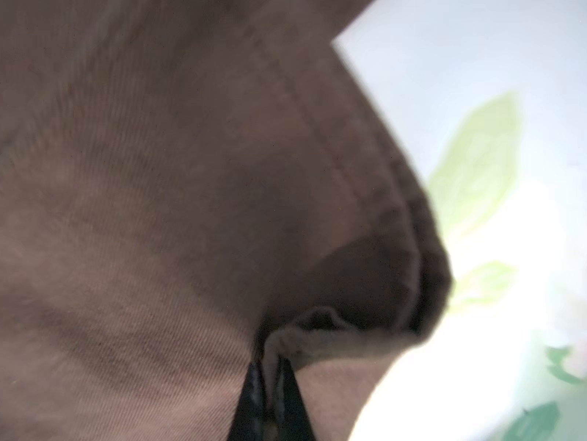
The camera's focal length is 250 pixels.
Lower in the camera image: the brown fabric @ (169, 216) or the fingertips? In the camera image, the fingertips appear lower than the brown fabric @ (169, 216).
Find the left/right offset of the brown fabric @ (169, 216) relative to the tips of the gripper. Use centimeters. Probably 3.4 cm left.
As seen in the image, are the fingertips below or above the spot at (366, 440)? The fingertips appear above the spot at (366, 440) in the image.
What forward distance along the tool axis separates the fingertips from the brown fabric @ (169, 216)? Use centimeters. 2.3 cm from the fingertips.
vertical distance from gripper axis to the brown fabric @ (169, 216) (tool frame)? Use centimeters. Estimate: 5.0 cm up.
